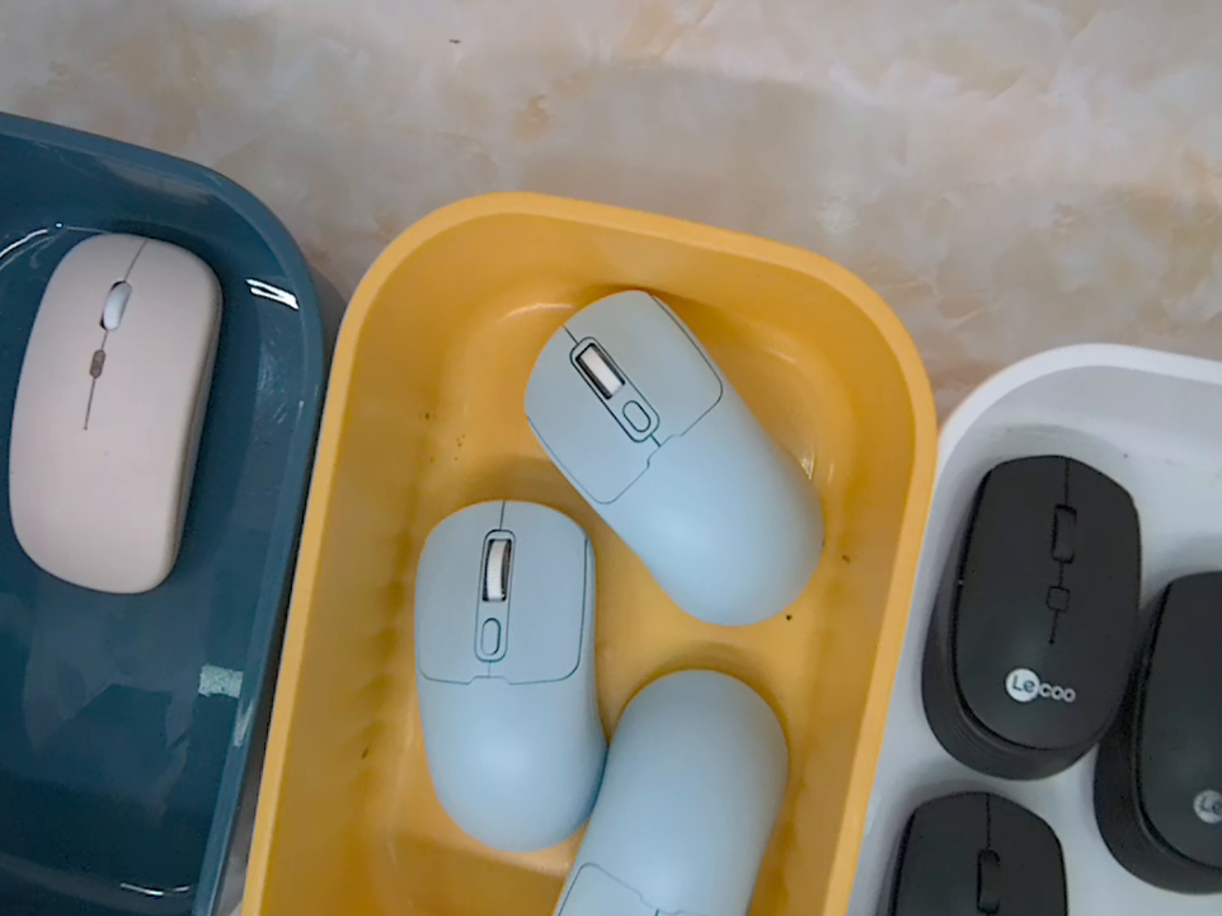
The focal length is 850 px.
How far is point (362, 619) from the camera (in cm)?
26.6
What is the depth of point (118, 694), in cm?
29.7
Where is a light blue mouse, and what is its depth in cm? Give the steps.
Location: (510, 565)
Edges: (417, 682), (594, 670)
Size in the image = sqrt((594 - 417)^2 + (682 - 670)^2) = 177 px
Physical size ≈ 5.5 cm
Depth = focal length * physical size / size in the image = 850 * 5.5 / 177 = 26.4 cm
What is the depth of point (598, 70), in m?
0.290
